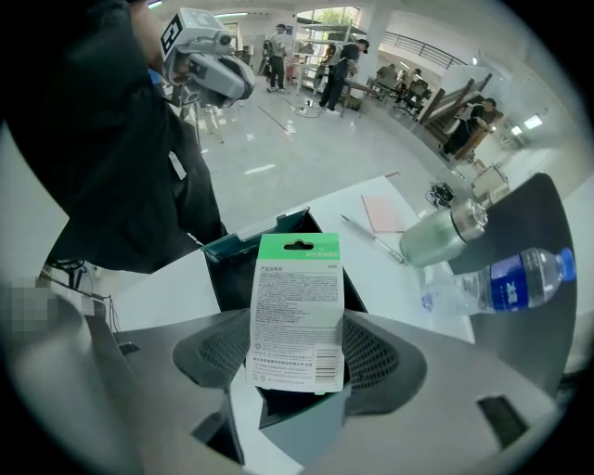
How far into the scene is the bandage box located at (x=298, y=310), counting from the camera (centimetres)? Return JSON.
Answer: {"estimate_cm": 10.7}
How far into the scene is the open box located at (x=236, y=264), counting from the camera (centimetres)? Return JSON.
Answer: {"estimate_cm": 16.7}
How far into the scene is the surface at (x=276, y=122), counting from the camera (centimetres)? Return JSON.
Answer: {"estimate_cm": 163.1}
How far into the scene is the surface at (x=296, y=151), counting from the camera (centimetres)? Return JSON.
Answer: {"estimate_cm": 138.9}
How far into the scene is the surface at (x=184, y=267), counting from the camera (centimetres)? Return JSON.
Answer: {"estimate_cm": 16.7}
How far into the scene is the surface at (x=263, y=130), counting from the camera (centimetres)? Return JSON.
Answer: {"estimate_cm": 152.1}
